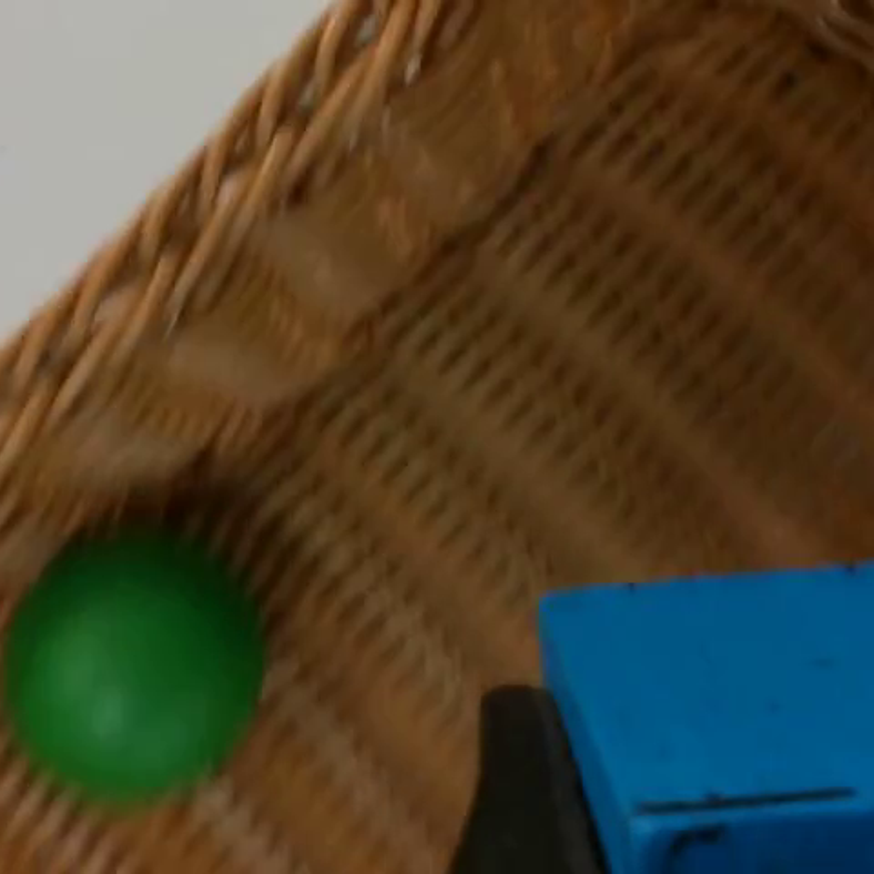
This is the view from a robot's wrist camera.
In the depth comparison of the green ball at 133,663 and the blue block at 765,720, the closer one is the blue block.
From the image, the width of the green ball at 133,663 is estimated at four centimetres.
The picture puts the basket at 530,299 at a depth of twenty centimetres.
